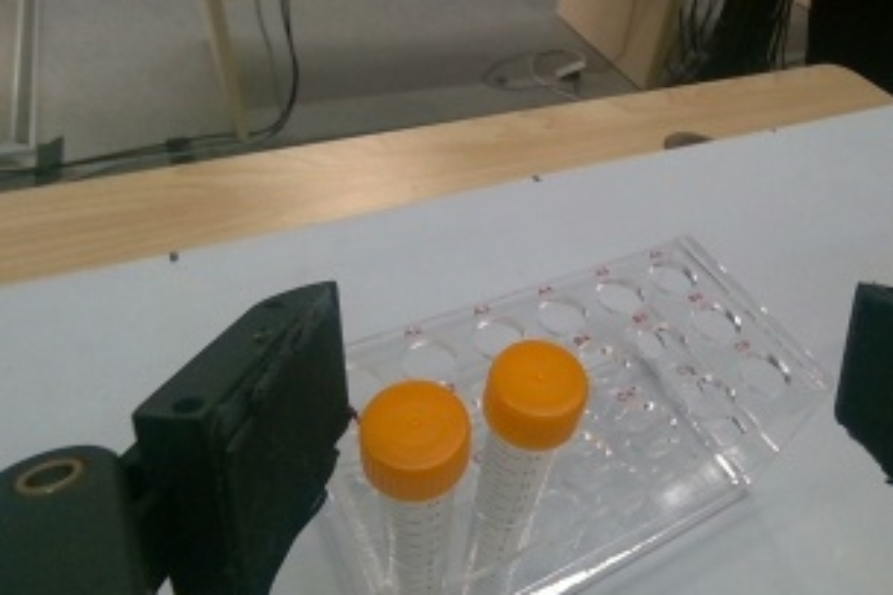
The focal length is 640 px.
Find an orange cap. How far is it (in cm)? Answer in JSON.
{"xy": [411, 420], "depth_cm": 11.9}
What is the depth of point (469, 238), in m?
0.341
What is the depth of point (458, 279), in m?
0.318
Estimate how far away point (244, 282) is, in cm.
29.9
